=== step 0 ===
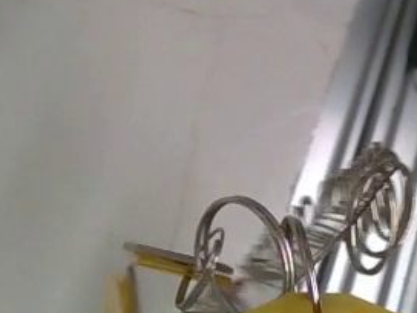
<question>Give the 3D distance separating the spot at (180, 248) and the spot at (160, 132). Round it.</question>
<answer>approx. 8 centimeters</answer>
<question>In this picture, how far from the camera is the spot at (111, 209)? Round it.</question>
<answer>approx. 40 centimeters</answer>
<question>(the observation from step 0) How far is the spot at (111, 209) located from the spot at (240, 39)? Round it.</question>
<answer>approx. 15 centimeters</answer>
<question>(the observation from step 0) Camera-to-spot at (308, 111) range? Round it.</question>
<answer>approx. 44 centimeters</answer>
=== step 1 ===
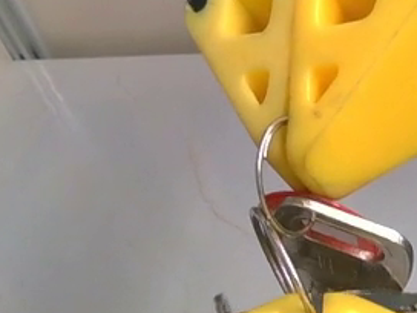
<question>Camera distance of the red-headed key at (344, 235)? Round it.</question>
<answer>approx. 10 centimeters</answer>
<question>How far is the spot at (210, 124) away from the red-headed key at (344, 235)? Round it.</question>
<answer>approx. 69 centimeters</answer>
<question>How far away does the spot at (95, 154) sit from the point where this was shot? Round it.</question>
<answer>approx. 81 centimeters</answer>
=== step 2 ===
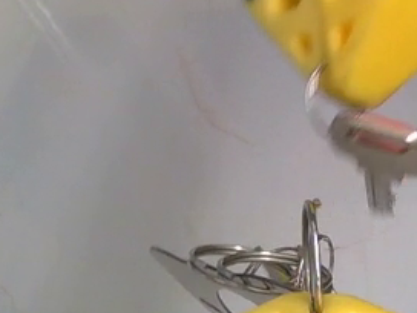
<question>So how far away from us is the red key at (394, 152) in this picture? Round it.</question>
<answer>approx. 14 centimeters</answer>
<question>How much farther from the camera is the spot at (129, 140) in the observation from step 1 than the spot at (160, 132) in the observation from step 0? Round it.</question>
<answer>39 centimeters</answer>
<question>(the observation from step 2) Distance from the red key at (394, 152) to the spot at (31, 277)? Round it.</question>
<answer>approx. 53 centimeters</answer>
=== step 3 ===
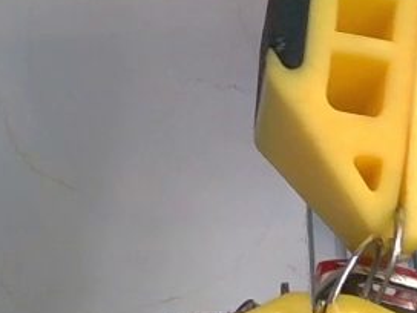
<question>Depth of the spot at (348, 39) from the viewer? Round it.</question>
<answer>approx. 10 centimeters</answer>
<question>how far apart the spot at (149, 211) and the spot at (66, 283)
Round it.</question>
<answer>approx. 9 centimeters</answer>
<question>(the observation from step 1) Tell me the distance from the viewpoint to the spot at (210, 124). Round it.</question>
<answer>approx. 79 centimeters</answer>
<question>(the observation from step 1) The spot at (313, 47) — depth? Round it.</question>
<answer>approx. 9 centimeters</answer>
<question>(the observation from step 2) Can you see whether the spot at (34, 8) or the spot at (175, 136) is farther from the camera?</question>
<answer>the spot at (34, 8)</answer>
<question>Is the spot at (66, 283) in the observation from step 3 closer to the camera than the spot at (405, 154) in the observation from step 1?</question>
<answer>no</answer>
